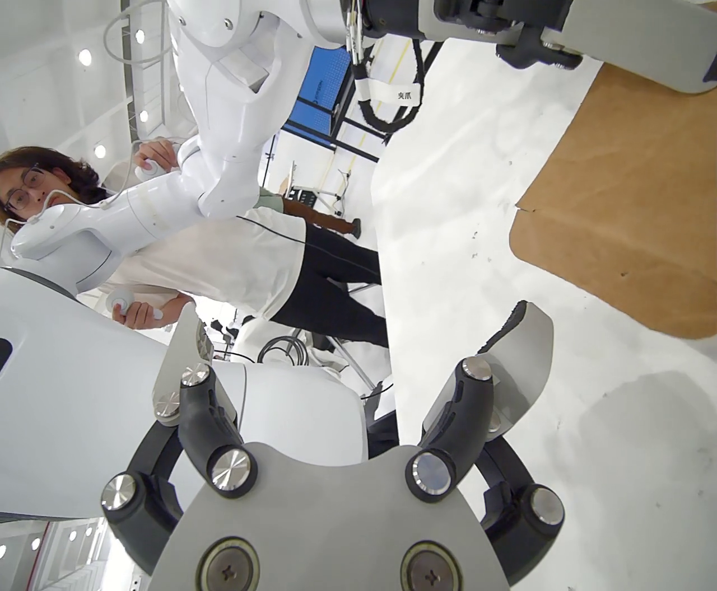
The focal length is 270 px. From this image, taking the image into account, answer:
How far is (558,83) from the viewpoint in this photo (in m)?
0.191

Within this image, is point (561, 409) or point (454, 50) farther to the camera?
point (454, 50)

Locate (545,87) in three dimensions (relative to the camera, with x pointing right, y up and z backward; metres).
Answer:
(0.167, 0.165, -0.202)

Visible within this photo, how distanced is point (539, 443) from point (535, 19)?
202 mm

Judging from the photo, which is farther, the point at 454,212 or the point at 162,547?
the point at 454,212

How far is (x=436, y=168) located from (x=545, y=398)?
0.287 meters

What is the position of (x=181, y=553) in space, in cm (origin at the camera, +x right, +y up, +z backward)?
(-2.9, -4.8, -4.6)

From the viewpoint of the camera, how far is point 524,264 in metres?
0.191

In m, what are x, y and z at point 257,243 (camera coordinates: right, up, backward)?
(-0.241, 0.127, -0.764)

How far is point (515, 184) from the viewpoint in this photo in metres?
0.214

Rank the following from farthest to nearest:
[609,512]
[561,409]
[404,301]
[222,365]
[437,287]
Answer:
[222,365] > [404,301] > [437,287] > [561,409] > [609,512]

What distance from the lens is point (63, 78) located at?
270.8 centimetres

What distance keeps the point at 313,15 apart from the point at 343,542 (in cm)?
21.5

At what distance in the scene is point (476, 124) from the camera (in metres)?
0.280

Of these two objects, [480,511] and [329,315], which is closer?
[480,511]

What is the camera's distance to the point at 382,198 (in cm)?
49.3

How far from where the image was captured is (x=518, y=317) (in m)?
0.091

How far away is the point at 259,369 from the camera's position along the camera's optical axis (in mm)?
402

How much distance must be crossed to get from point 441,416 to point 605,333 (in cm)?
13.0

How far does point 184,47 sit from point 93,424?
0.363 meters

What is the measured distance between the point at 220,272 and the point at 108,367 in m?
0.461

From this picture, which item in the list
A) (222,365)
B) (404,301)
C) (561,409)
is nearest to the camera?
(561,409)

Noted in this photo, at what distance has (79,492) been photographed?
0.256 m
